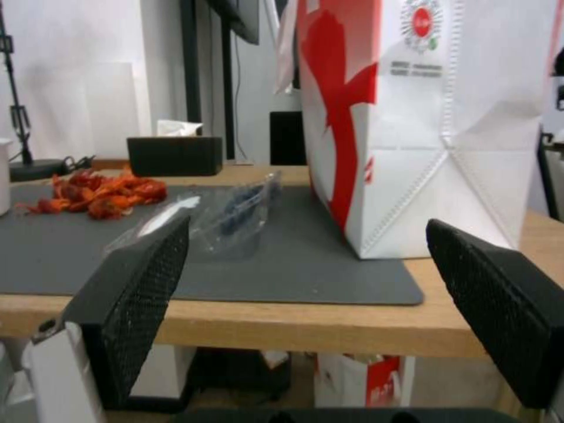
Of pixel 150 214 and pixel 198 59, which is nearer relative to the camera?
pixel 150 214

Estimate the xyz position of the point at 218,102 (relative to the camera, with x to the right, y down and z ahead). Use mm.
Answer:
(-314, -408, 1383)

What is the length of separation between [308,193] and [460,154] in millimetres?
314

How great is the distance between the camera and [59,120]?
909 mm

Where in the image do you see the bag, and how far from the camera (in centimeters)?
(429, 118), 30.5 centimeters

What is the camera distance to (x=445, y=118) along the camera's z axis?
30.7 cm

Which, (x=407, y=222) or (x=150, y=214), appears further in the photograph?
(x=150, y=214)

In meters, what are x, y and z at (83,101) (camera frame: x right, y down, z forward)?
(-0.630, -0.268, 0.888)

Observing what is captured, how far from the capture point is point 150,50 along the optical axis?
2.878 feet

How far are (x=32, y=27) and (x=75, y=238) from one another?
800 mm

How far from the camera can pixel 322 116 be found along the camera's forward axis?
385 mm

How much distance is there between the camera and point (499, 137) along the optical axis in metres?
0.314

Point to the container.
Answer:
[229, 217]

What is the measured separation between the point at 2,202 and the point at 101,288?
0.569 m

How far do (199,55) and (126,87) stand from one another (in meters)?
0.305

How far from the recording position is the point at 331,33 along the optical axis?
337mm

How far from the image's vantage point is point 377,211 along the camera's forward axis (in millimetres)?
318

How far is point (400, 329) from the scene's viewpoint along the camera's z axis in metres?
0.233

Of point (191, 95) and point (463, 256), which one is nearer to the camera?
point (463, 256)
